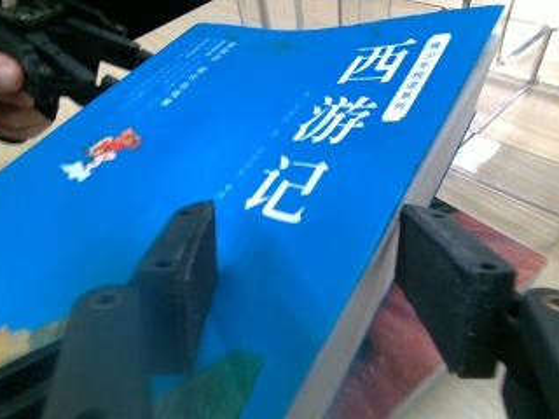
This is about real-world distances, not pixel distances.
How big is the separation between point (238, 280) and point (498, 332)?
57 mm

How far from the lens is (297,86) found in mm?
180

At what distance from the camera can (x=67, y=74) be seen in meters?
0.219

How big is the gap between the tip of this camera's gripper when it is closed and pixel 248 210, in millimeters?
19

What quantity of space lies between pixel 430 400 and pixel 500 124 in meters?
0.196

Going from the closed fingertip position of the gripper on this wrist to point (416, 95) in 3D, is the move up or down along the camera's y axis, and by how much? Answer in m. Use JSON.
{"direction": "up", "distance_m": 0.050}

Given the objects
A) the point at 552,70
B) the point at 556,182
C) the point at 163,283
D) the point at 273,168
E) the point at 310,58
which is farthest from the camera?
the point at 552,70

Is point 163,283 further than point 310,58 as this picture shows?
No

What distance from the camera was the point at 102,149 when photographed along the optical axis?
18.2 centimetres

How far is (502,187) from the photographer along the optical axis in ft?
0.759

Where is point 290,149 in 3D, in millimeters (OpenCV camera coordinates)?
(4, -23, 144)

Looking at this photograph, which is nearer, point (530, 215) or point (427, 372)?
point (427, 372)

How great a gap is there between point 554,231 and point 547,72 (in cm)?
15.7

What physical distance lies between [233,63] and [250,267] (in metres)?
0.150

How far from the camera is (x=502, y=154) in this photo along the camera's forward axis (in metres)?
0.248

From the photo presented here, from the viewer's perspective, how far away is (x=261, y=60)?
0.207 m

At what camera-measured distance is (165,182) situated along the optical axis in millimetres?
153

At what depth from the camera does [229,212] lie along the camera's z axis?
0.121m

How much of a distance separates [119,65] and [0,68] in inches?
3.19

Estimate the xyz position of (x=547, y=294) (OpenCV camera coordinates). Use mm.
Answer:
(47, 15, 66)

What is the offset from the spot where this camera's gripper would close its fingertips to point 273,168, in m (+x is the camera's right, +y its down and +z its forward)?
(-0.009, -0.022, 0.032)

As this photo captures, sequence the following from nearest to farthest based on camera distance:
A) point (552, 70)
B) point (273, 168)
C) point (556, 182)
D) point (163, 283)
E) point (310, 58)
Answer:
1. point (163, 283)
2. point (273, 168)
3. point (310, 58)
4. point (556, 182)
5. point (552, 70)

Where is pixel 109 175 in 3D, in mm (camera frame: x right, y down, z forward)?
(-75, -15, 166)

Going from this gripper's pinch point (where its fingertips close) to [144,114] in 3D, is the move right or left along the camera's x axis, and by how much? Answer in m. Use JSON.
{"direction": "left", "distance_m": 0.077}

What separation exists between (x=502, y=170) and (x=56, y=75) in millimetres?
275

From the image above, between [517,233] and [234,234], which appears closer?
[234,234]

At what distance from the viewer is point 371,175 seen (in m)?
0.113
